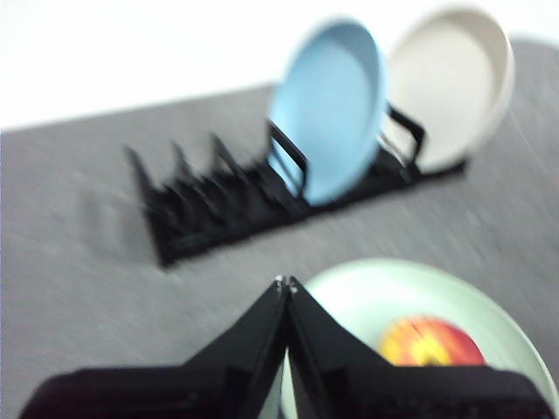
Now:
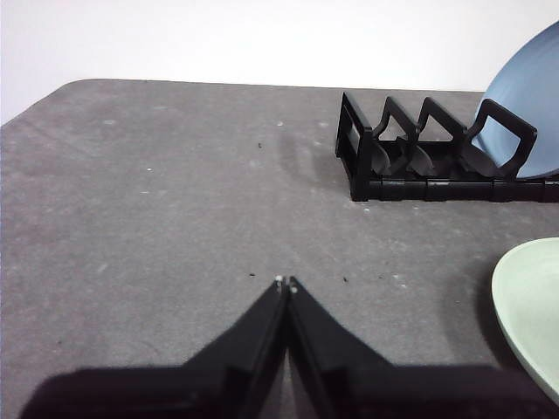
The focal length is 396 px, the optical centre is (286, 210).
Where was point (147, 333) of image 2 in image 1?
out of view
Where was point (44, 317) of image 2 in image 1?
out of view
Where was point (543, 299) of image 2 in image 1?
hidden
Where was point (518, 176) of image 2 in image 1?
[308, 197]
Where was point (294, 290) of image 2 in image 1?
on the gripper
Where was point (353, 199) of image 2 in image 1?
[160, 266]
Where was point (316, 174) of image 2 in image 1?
[121, 242]
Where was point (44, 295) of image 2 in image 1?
out of view
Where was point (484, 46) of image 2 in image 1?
[277, 36]
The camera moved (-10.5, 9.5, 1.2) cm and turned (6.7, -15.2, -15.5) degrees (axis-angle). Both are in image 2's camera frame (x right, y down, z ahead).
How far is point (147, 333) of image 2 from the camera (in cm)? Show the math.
Same point in image 1: out of view, so can't triangulate
Depth ≈ 25.2 cm
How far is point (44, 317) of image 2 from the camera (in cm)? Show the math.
Same point in image 1: out of view, so can't triangulate
Depth ≈ 25.9 cm
